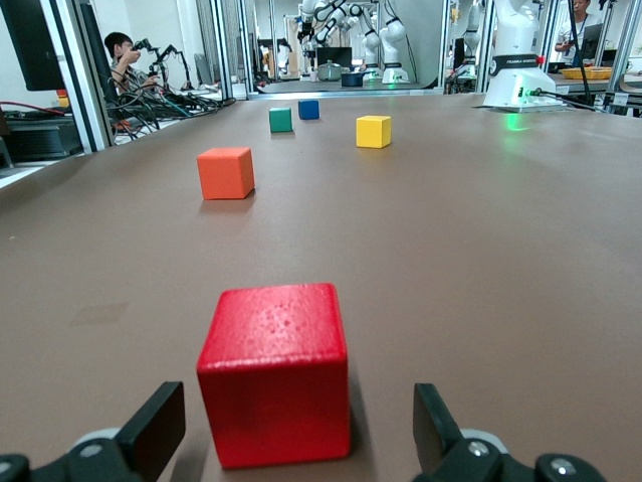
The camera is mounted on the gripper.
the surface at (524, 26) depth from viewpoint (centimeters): 106.3
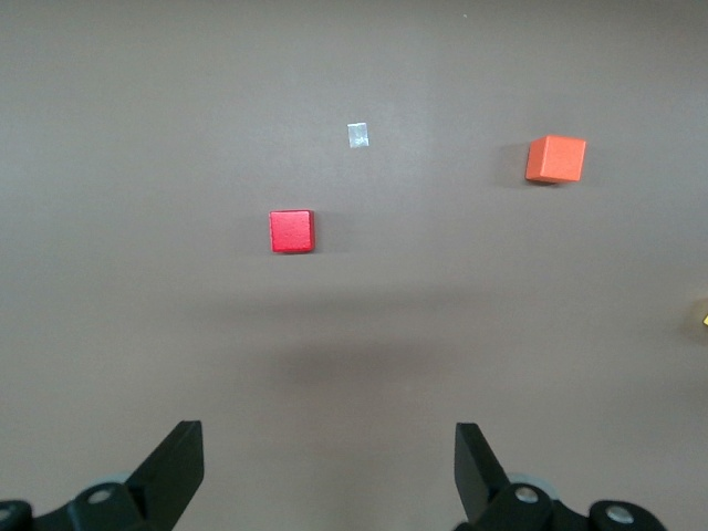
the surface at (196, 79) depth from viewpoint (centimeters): 53.3
